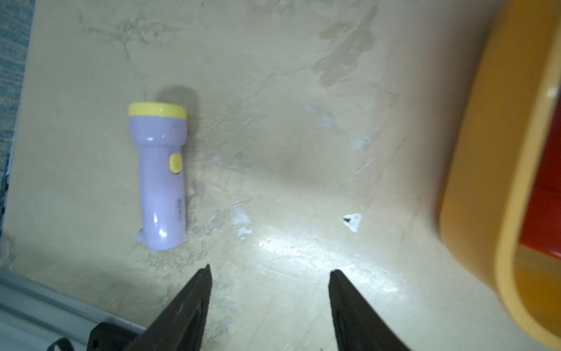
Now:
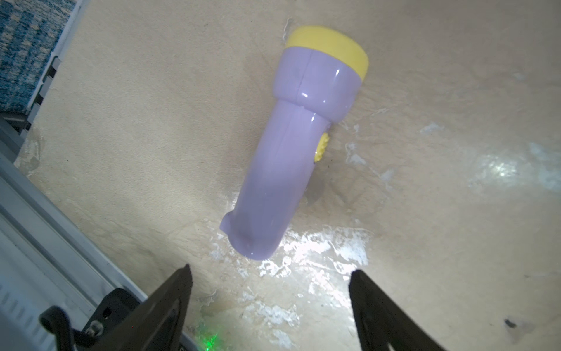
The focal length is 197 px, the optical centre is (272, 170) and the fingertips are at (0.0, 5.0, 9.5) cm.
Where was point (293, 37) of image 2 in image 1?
[129, 111]
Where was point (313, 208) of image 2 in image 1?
[204, 201]
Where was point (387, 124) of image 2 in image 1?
[224, 129]
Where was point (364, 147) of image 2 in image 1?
[217, 149]
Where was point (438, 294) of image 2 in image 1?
[299, 221]
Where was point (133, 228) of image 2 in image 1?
[96, 272]
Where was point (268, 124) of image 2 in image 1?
[141, 163]
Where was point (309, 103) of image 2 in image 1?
[155, 142]
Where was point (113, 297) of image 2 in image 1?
[97, 330]
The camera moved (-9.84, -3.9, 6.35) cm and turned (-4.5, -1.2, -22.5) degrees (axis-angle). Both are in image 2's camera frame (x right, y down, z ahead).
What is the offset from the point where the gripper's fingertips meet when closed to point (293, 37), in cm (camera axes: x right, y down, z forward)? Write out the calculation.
Match in image 1: (129, 111)
Lens distortion: small
With the camera's turn undone = (129, 111) rotated by (4.5, 1.2, 22.5) degrees = (167, 44)
Parallax in x = 167 - 293 = -126 px
Pixels from centre = 167 - 272 = -105 px
Depth = (focal length * move right - pixels from centre * move ahead) / parallax = (197 * (-9.84) - (-105) * 6.35) / (-126) = (-1938.48 - (-666.75)) / (-126) = -1271.73 / (-126) = 10.1 cm
Right of the camera ~ 1.1 cm
Down from the camera ~ -6.4 cm
Offset = (right, down, depth) - fingertips = (1.1, -6.4, 10.1) - (0.0, 5.0, 9.5) = (1.1, -11.4, 0.6) cm
Between the fingers? no
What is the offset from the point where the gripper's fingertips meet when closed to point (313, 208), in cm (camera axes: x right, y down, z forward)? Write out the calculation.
Match in image 1: (204, 201)
Lens distortion: small
With the camera's turn undone = (204, 201) rotated by (4.5, 1.2, 22.5) degrees = (205, 158)
Parallax in x = 205 - 313 = -108 px
Pixels from centre = 205 - 272 = -67 px
Depth = (focal length * move right - pixels from centre * move ahead) / parallax = (197 * (-9.84) - (-67) * 6.35) / (-108) = (-1938.48 - (-425.45)) / (-108) = -1513.03 / (-108) = 14.0 cm
Right of the camera = (x - centre x) * depth / focal length = (313 - 272) * 14.0 / 197 = 2.9 cm
Down from the camera = (y - centre y) * depth / focal length = (208 - 170) * 14.0 / 197 = 2.7 cm
Offset = (right, down, depth) - fingertips = (2.9, 2.7, 14.0) - (0.0, 5.0, 9.5) = (2.9, -2.3, 4.5) cm
Between the fingers? no
